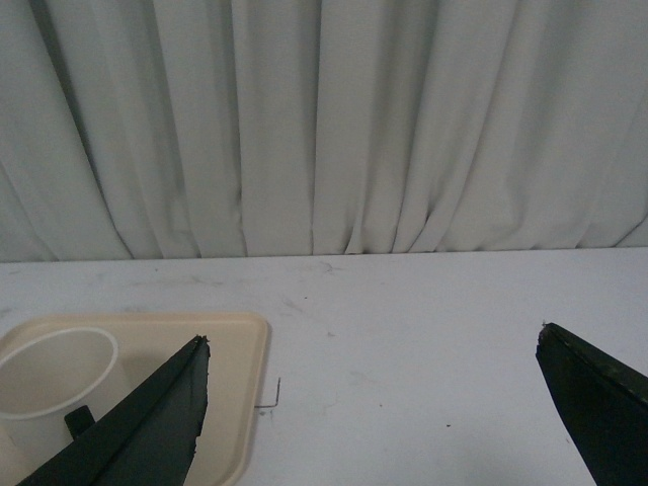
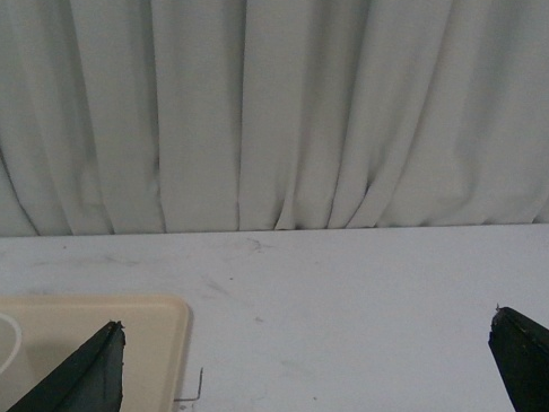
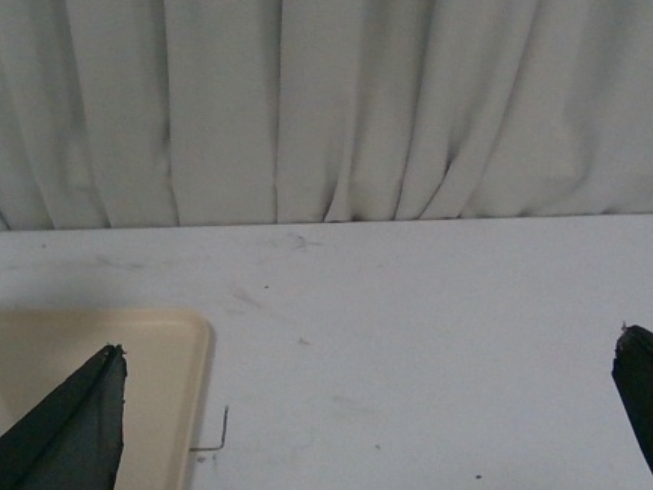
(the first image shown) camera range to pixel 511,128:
504 millimeters.
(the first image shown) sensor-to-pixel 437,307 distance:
516 millimeters.
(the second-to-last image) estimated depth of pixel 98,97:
479 millimeters.
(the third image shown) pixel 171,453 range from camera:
385 millimeters.
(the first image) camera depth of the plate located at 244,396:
396 millimeters.
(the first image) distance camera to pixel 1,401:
306 millimeters.
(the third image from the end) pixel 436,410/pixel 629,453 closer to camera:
Pixel 629,453.
